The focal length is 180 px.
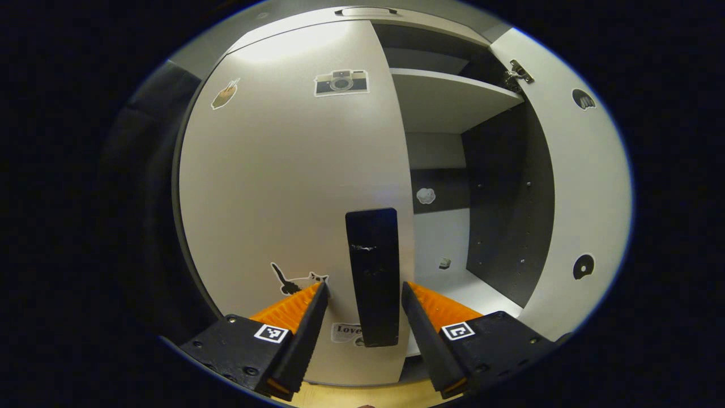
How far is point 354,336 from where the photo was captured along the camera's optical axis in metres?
0.146

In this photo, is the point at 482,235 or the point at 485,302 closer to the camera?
the point at 485,302

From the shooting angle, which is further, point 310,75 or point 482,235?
point 482,235

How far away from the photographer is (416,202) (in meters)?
0.416

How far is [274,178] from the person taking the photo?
131 millimetres

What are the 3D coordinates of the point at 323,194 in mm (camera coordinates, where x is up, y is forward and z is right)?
(10, 134, -30)

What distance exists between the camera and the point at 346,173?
0.435 feet

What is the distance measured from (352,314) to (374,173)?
0.145 meters

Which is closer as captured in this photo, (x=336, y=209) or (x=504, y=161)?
(x=336, y=209)

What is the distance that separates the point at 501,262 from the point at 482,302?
104mm

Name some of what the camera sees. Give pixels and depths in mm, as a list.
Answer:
- white shelf [453, 93]: 202 mm

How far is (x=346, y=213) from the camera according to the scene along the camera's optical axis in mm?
133

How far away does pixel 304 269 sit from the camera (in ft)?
0.454

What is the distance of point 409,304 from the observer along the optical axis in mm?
112

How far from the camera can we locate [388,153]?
0.434 feet

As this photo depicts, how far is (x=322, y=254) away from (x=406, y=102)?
278 mm

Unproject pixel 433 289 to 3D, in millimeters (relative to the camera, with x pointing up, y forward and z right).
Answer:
(-223, 363, 166)

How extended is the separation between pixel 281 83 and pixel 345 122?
0.086m
